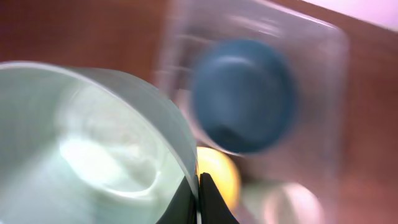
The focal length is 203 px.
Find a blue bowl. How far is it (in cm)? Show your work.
Location: (242, 93)
Edge pixels: (215, 46), (270, 144)
Size in the image = sqrt((270 - 215)^2 + (144 - 46)^2) = 112 px
True size ≈ 20.0 cm
Distance from the camera = focal length * true size / size in the image = 203 * 20.0 / 112 = 36.2 cm
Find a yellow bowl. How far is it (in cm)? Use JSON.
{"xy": [217, 174], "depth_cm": 32.3}
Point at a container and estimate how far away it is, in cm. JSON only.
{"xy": [326, 46], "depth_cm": 50.4}
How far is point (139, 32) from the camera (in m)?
0.399
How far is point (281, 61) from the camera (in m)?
0.376
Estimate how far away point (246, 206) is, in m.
0.390
